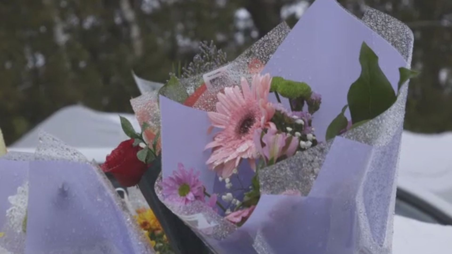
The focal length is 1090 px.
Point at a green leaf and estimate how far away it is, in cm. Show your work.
Location: (369, 89)
Endpoints: (367, 119), (371, 49)
Size in the image = √((371 - 367)² + (119 - 49)²) = 70 px
Actual size ≈ 6.7 cm
Distance from the camera = focal length · actual size / size in the image = 1090 · 6.7 / 70 = 104.3 cm
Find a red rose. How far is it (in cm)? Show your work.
Location: (125, 164)
Endpoints: (119, 144), (131, 185)
Size in the image = √((131 - 119)² + (185 - 144)²) = 43 px
Actual size ≈ 4.6 cm
Distance from the camera = focal length · actual size / size in the image = 1090 · 4.6 / 43 = 116.6 cm
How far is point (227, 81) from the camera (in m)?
1.14
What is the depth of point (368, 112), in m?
1.05
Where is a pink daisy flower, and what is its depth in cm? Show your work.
Location: (239, 124)
Endpoints: (219, 173), (260, 75)
Size in the image = √((260 - 219)² + (173 - 75)²) = 106 px
Actual size ≈ 10.3 cm
Distance from the camera = focal length · actual size / size in the image = 1090 · 10.3 / 106 = 105.9 cm
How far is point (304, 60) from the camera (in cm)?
113.4
